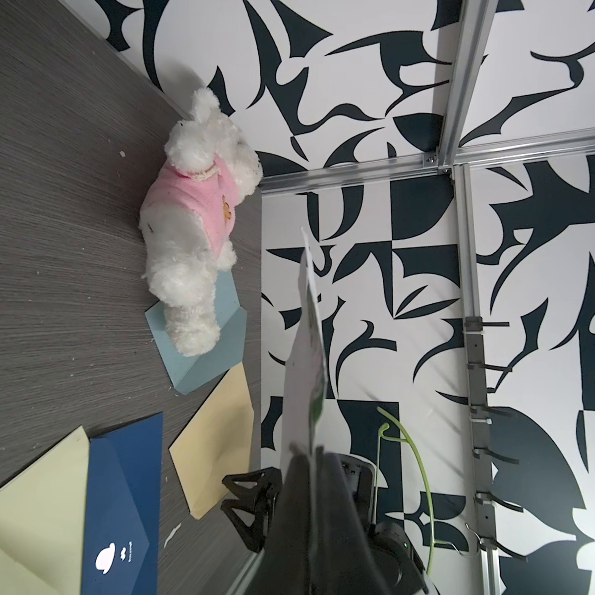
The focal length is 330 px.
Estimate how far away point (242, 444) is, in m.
0.64
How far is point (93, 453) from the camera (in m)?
0.33
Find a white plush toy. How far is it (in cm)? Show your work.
Location: (211, 172)
Edges: (166, 325), (222, 113)
Span in pixels = √((222 − 166)² + (325 − 113)²) = 219 px
Actual span ≈ 27.2 cm
Depth = focal length × actual span ÷ span in pixels = 330 × 27.2 ÷ 219 = 41.0 cm
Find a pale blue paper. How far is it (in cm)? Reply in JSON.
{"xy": [195, 370], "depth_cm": 49.3}
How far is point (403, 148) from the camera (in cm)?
69.3
